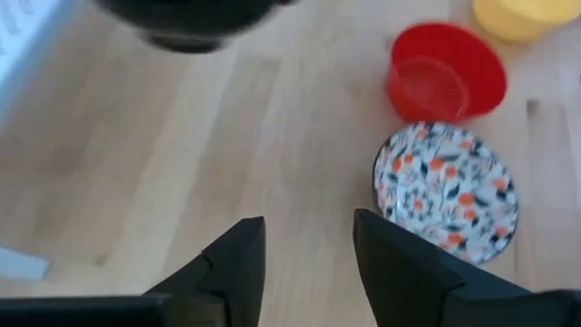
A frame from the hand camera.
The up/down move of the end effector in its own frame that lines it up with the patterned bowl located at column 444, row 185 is 7.2 centimetres down.
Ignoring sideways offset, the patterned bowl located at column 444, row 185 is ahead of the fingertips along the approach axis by 19.0 centimetres.
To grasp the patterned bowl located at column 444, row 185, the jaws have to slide right.
